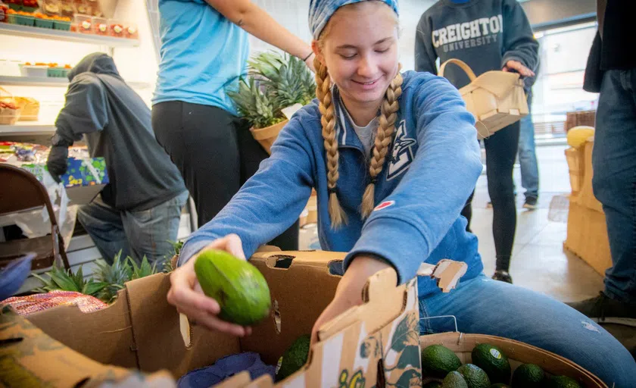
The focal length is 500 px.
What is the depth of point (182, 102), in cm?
133.4
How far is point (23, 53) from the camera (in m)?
2.486
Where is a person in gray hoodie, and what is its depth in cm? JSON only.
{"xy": [127, 163], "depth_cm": 192.5}
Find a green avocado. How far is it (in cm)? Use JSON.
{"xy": [233, 286], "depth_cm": 70.0}
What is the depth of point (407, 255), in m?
0.692
